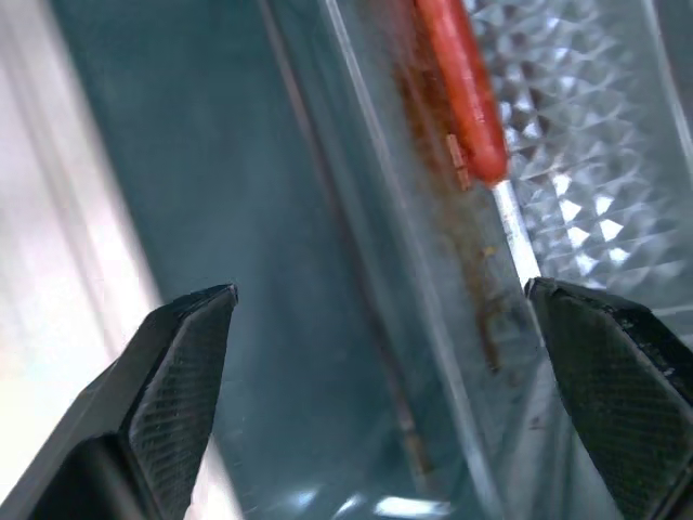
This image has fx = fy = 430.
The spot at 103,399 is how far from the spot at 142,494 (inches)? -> Approximately 0.6 inches.
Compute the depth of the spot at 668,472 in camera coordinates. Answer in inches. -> Roughly 2.4 inches.
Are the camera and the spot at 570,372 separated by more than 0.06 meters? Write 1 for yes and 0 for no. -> 1
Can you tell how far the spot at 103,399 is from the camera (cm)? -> Somewhere near 6.1 centimeters.
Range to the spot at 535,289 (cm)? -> Roughly 9.9 centimeters.
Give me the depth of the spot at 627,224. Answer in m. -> The camera is 0.221 meters from the spot at 627,224.
